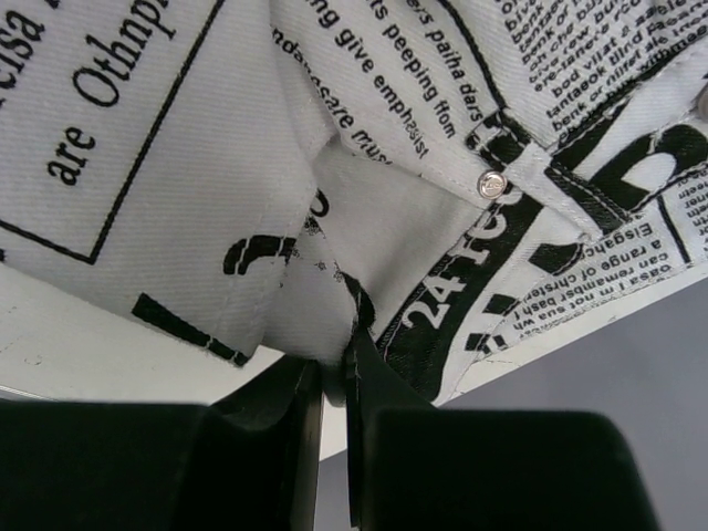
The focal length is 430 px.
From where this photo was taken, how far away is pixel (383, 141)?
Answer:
10.1 centimetres.
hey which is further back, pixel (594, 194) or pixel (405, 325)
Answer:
Pixel (405, 325).
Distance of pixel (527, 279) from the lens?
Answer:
12.8 centimetres.
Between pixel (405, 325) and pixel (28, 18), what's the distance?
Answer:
11.4 centimetres.
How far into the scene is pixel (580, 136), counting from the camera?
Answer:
10.6 centimetres.
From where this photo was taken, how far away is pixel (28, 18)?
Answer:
7.5 centimetres.
